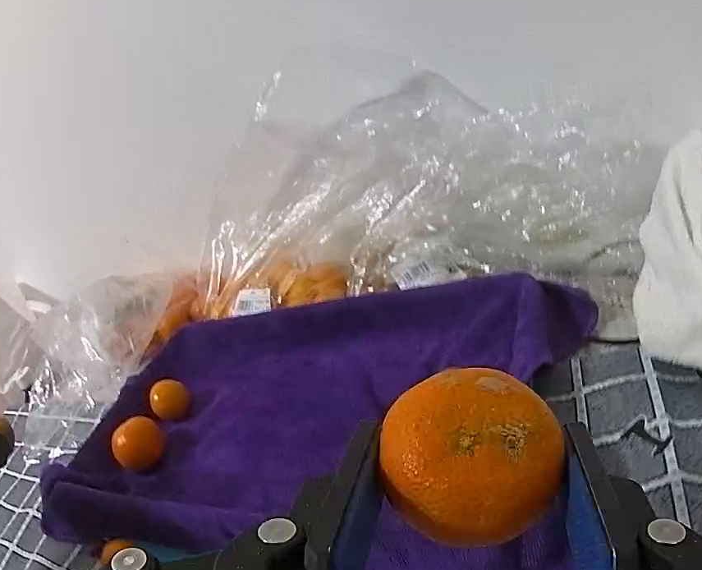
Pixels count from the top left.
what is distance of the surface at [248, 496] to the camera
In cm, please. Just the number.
28.7
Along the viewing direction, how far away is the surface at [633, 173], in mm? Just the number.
361
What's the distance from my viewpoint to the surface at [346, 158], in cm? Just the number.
47.4
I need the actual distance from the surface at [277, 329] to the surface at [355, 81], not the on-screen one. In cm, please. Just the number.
23.6
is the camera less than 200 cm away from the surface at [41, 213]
Yes
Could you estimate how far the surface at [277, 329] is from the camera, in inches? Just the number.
16.7
